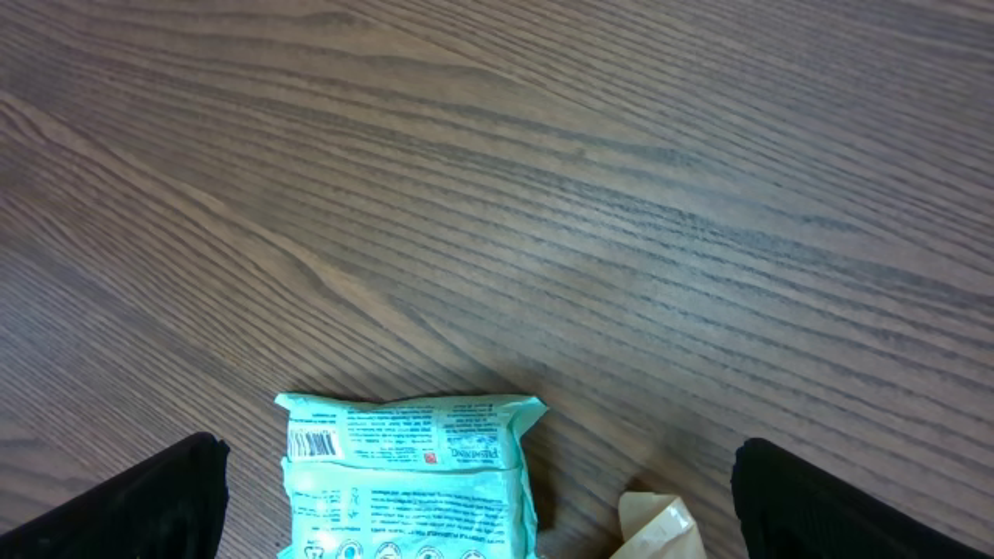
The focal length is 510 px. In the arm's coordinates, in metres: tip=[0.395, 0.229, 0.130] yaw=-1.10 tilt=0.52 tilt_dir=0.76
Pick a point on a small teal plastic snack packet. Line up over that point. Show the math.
Small teal plastic snack packet: at (406, 471)
Spot straight below the gripper: (541, 373)
Error right in the picture ≈ -0.055 m
Error up in the picture ≈ -0.039 m
Picture right, in the arm's axes = (cos(yaw), sin(yaw)) = (cos(-1.10), sin(-1.10)) = (0.454, -0.891)
Picture up, in the arm's axes = (-sin(yaw), cos(yaw)) = (0.891, 0.454)
Move = error right * picture right + error up * picture up = -0.055 * (0.454, -0.891) + (-0.039) * (0.891, 0.454) = (-0.060, 0.031) m
Goal = tip + move = (0.395, 0.229) + (-0.060, 0.031) = (0.335, 0.260) m
Distance to move = sqrt((-0.060)^2 + 0.031^2) = 0.068 m
Lined up already (within 0.02 m)? 0.068 >= 0.02, so no
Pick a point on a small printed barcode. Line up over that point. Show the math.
Small printed barcode: at (312, 443)
Spot straight below the gripper: (541, 373)
Error right in the picture ≈ -0.102 m
Error up in the picture ≈ -0.032 m
Picture right, in the arm's axes = (cos(yaw), sin(yaw)) = (cos(-1.10), sin(-1.10)) = (0.454, -0.891)
Picture up, in the arm's axes = (-sin(yaw), cos(yaw)) = (0.891, 0.454)
Move = error right * picture right + error up * picture up = -0.102 * (0.454, -0.891) + (-0.032) * (0.891, 0.454) = (-0.075, 0.076) m
Goal = tip + move = (0.395, 0.229) + (-0.075, 0.076) = (0.320, 0.305) m
Distance to move = sqrt((-0.075)^2 + 0.076^2) = 0.107 m
Lined up already (within 0.02 m)? 0.107 >= 0.02, so no
